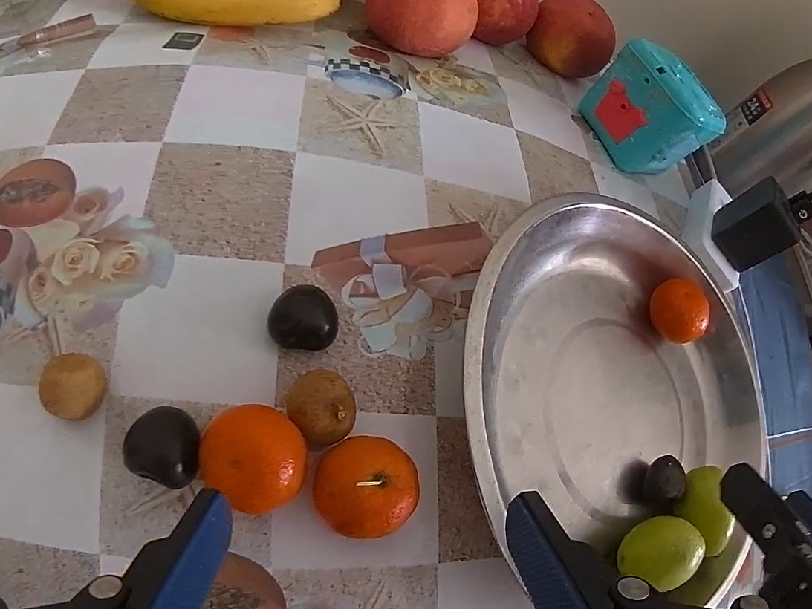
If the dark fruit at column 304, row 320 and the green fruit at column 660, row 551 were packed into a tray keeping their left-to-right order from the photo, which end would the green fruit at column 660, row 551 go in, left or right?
Right

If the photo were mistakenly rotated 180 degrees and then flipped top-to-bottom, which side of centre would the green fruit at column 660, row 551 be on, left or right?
Left

